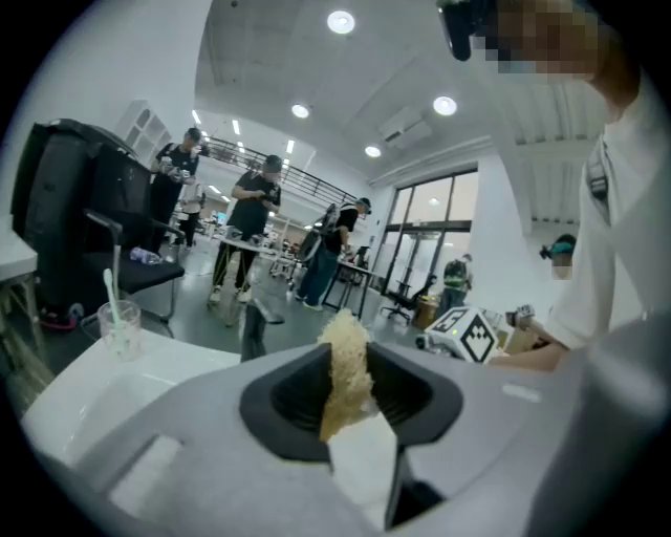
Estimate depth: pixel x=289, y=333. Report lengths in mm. The depth is 1395 mm.
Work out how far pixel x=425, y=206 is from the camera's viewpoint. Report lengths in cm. Close to 519.3 cm.
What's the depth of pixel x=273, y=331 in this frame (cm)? I'd say 131.0 cm.
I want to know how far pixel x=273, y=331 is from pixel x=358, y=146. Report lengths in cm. Around 755.3 cm.
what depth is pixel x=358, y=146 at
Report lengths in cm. It's about 593.0 cm away.
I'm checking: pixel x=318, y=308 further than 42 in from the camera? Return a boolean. True
